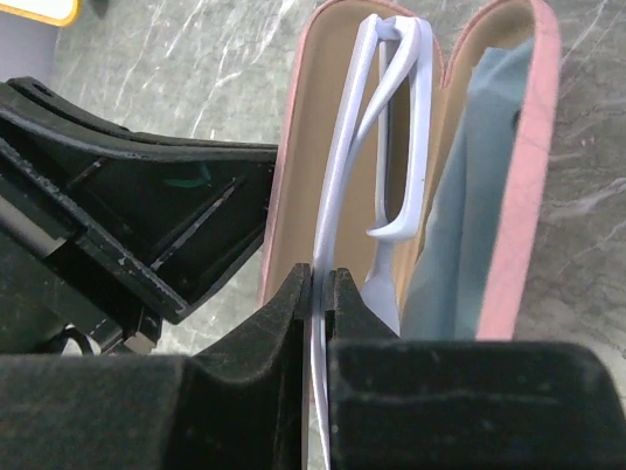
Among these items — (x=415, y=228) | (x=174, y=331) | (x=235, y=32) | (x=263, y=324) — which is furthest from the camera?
(x=174, y=331)

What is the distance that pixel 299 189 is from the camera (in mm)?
179

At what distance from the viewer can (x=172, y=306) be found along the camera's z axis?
17.3 centimetres

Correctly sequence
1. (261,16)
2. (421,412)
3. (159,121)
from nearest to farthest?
(421,412) → (261,16) → (159,121)

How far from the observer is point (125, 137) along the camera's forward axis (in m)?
0.178

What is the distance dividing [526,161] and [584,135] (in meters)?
0.055

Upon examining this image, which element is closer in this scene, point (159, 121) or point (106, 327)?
point (106, 327)

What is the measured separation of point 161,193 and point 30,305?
57 millimetres

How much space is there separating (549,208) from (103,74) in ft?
1.484

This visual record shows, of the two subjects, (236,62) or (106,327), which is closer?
(106,327)

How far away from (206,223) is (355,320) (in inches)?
3.93

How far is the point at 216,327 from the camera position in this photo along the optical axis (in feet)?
1.026

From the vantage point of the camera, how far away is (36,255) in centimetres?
14.9

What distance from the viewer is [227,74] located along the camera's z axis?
0.308 meters

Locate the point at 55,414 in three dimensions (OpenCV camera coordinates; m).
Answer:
(-0.018, 0.013, 0.034)

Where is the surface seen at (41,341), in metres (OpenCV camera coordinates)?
(-0.100, 0.039, 0.176)

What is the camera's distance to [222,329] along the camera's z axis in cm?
30.8

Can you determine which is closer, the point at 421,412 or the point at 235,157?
the point at 421,412

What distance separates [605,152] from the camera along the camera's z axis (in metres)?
0.146

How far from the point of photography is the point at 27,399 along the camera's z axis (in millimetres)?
35

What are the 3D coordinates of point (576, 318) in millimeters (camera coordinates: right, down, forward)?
(91, 29, 153)

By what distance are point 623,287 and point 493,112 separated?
0.071 metres

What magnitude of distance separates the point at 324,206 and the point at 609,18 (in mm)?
117
